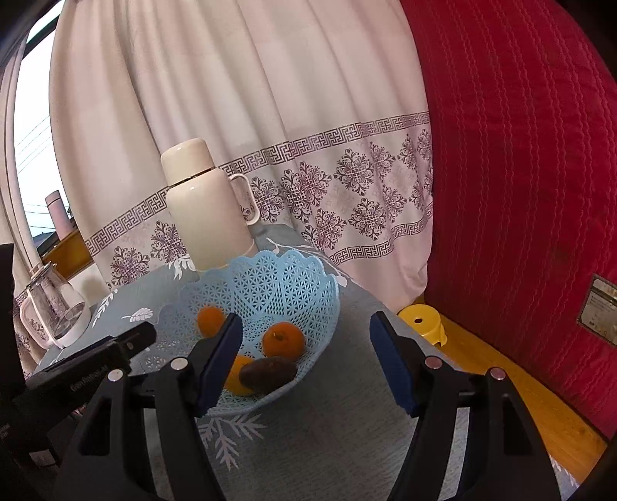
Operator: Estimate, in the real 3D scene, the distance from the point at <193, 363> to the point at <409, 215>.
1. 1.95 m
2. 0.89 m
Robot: 2.
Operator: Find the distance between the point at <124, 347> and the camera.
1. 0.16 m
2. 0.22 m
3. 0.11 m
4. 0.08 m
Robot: 3.
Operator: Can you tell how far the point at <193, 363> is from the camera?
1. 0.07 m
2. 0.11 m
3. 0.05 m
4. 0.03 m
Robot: 1.
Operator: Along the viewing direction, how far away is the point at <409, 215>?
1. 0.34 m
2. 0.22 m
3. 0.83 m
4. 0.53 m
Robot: 3.
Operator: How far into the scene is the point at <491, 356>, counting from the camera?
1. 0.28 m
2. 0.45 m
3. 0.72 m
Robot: 3.
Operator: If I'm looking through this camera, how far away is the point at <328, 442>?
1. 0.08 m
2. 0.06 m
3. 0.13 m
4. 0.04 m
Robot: 3.
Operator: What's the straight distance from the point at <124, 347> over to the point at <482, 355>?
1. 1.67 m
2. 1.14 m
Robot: 2.
